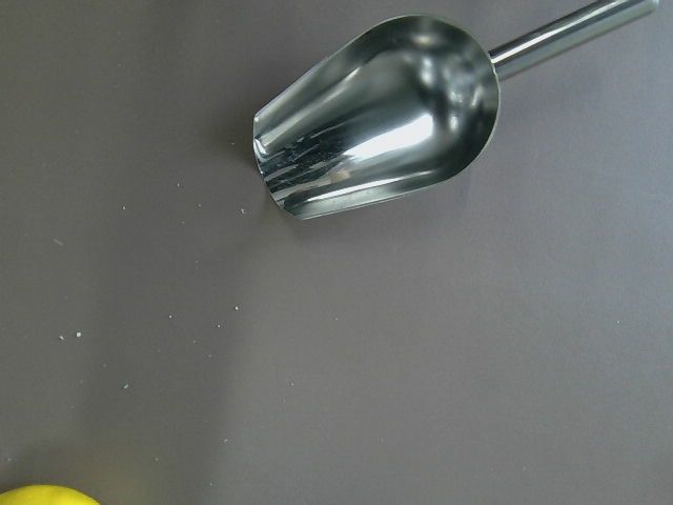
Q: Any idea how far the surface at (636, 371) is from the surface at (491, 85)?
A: 21.7 centimeters
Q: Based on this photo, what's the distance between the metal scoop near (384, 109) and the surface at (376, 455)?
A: 22.2 centimeters
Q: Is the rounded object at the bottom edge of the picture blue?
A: No, the rounded object at the bottom edge is yellow.
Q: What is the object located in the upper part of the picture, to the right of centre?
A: A shiny metal scoop.
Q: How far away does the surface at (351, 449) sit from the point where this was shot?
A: 32.3 centimeters
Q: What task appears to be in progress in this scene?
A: No task is clearly under way, although small pale crumbs on the surface suggest that something may have been scooped.
